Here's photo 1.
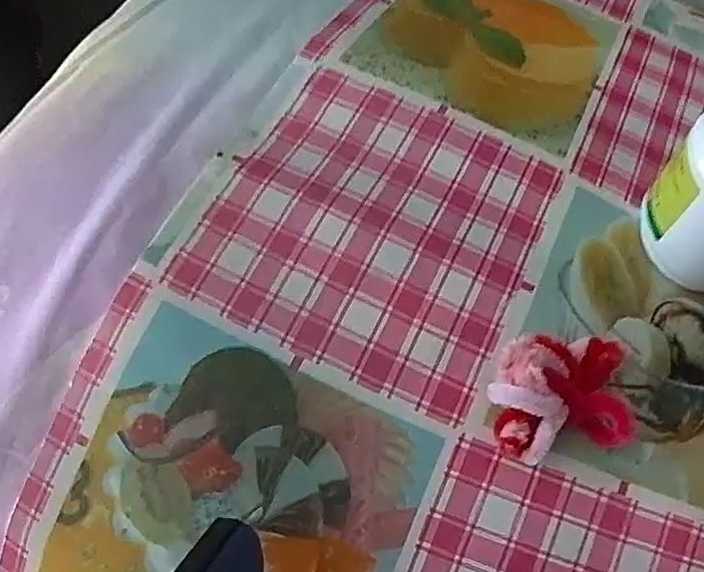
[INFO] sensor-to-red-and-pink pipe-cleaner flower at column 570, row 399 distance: 19 cm
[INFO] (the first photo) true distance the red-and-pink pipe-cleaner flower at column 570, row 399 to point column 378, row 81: 17 cm
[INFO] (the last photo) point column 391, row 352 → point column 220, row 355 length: 6 cm
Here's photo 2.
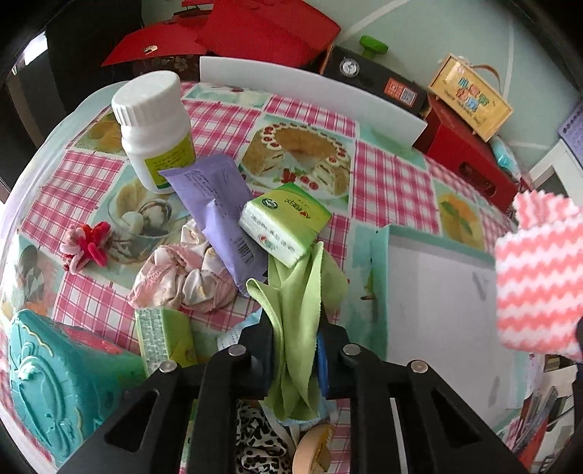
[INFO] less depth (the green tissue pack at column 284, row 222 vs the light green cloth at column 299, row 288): The light green cloth
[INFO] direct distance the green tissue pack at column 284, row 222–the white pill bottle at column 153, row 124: 11 cm
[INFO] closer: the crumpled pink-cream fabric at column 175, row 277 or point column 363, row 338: The crumpled pink-cream fabric at column 175, row 277
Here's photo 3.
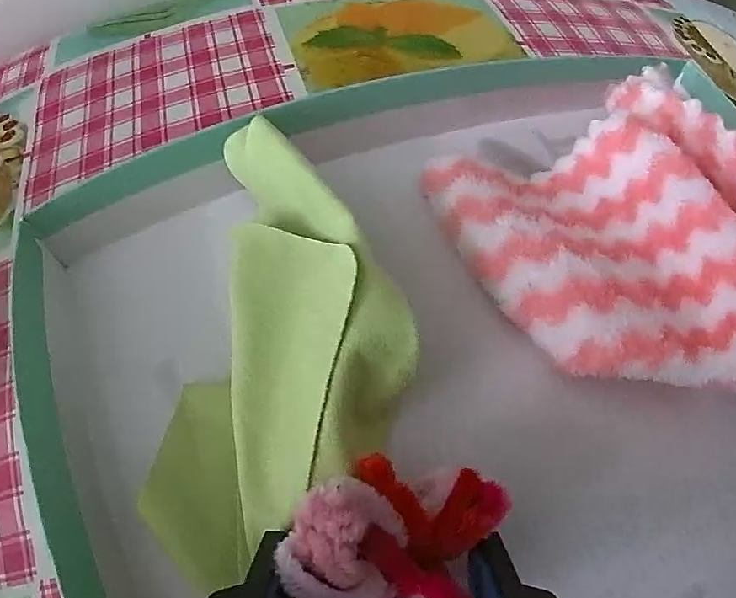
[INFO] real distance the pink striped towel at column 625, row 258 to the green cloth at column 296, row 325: 10 cm
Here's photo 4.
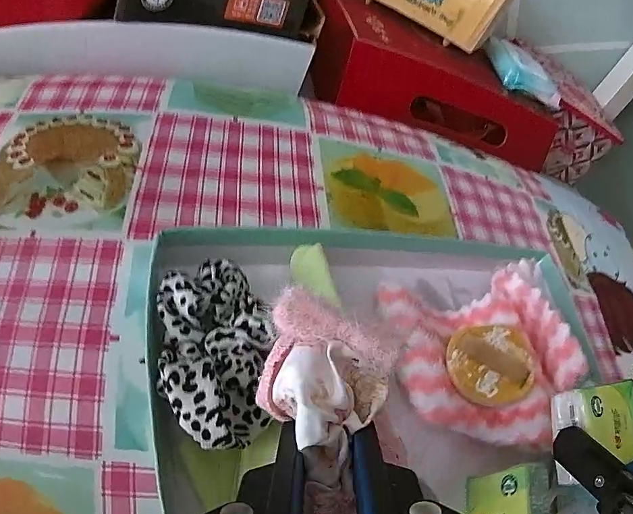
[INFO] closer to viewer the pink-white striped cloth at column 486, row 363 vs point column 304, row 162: The pink-white striped cloth at column 486, row 363
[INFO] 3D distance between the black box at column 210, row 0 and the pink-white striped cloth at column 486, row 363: 37 cm
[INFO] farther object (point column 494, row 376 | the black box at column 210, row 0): The black box at column 210, row 0
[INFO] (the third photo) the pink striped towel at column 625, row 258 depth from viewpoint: 14 cm
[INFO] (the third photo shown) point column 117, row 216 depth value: 16 cm
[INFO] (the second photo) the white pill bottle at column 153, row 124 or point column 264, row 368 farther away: The white pill bottle at column 153, row 124
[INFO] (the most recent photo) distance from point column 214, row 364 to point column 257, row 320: 4 cm
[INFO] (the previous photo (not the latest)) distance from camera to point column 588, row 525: 12 cm
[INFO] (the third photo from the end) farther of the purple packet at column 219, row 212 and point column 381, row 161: Point column 381, row 161
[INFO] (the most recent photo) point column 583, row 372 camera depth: 19 cm
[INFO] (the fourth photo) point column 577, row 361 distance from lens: 19 cm
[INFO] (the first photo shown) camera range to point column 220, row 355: 21 cm
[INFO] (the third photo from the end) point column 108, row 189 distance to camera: 16 cm
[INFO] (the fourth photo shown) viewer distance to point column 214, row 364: 15 cm
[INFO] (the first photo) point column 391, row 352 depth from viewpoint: 21 cm
